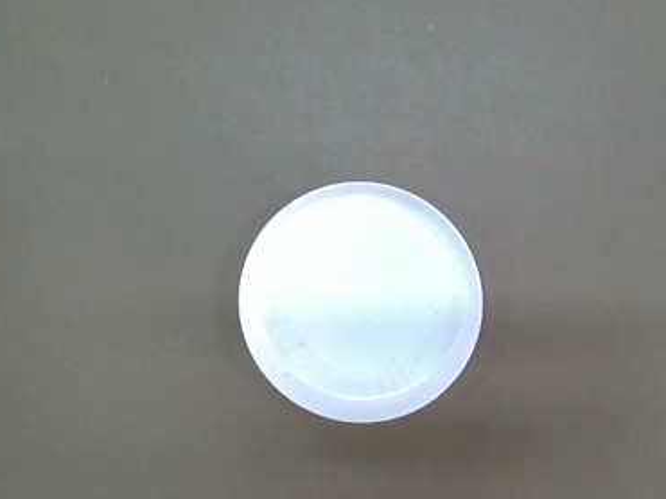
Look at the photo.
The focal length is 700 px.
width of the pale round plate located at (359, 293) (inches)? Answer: Approx. 7.2 in.
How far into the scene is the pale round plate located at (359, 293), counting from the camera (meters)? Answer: Approx. 0.537 m.
